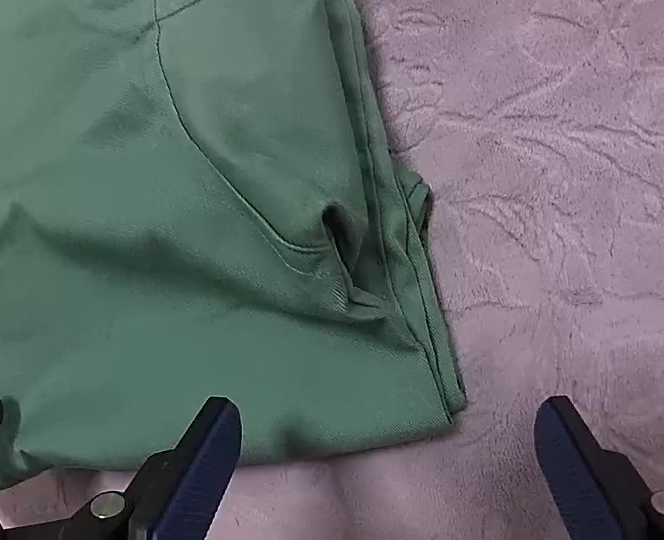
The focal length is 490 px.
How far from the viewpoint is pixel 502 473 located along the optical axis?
13.9 cm

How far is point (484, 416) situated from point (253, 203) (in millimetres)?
94

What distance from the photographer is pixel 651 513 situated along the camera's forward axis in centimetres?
6.2

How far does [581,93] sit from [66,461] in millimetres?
255

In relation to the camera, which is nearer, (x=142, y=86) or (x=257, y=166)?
(x=257, y=166)

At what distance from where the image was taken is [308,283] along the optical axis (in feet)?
0.433

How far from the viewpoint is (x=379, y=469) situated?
0.507 feet

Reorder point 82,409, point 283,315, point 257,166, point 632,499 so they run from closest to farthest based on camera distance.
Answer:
point 632,499, point 257,166, point 283,315, point 82,409

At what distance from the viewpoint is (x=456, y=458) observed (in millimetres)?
145

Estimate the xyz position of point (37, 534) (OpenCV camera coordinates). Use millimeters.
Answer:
(-56, 47, 69)

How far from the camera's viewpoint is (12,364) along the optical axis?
0.200 metres

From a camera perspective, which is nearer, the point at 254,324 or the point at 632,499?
the point at 632,499

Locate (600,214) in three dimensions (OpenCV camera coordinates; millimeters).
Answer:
(82, -18, 135)

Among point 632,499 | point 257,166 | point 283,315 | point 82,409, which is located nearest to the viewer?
point 632,499

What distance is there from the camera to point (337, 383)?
0.494ft

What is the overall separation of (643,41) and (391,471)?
16.7 cm

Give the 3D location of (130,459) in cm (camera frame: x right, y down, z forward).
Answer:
(-8.5, 7.7, 18.2)

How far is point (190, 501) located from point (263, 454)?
82 mm

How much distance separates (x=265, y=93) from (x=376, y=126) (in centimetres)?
3.6

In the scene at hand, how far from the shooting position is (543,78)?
14.1 centimetres

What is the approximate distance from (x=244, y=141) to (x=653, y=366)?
137 mm

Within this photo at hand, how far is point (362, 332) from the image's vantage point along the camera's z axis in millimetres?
147
